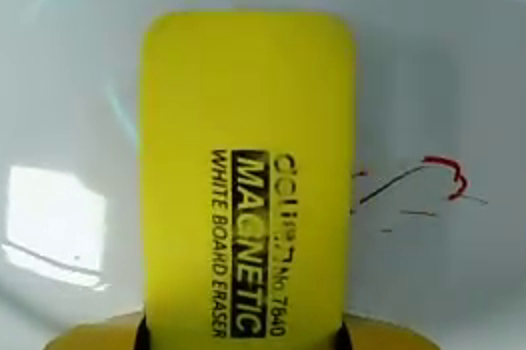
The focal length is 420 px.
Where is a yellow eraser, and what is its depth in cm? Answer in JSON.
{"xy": [247, 93], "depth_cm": 8.5}
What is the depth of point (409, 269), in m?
0.12
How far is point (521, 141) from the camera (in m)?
0.12
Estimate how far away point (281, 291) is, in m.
0.09
